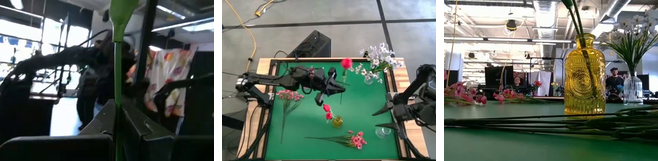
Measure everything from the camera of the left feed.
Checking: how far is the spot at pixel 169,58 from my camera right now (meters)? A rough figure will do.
Around 2.32 m.
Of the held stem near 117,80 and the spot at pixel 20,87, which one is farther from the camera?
The spot at pixel 20,87.
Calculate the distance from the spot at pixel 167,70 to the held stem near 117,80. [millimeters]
Around 2433 mm.
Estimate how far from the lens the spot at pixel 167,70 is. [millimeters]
Around 2329 mm.
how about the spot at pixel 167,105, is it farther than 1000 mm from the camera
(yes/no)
Yes.
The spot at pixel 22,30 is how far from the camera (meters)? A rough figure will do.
Around 3.86 m.
